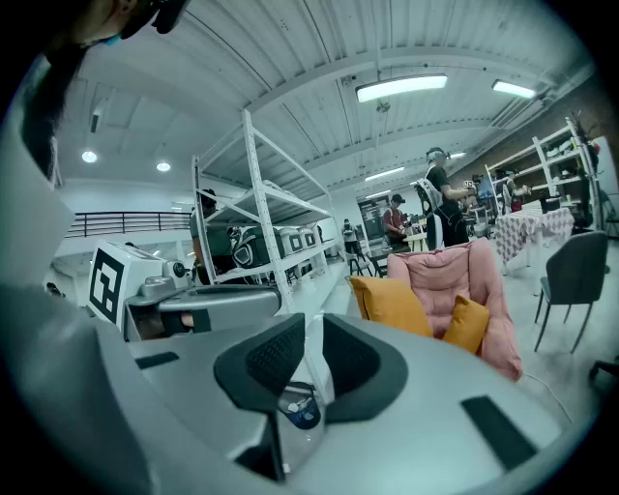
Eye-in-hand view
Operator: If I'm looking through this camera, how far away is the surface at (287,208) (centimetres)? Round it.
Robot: 125 cm
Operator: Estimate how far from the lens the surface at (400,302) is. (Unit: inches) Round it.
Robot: 21 in
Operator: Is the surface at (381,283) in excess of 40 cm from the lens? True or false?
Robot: True
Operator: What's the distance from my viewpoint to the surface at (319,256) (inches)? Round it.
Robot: 106 in
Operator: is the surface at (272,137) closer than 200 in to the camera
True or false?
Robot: True
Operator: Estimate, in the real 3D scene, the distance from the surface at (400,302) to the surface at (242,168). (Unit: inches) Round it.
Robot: 57 in
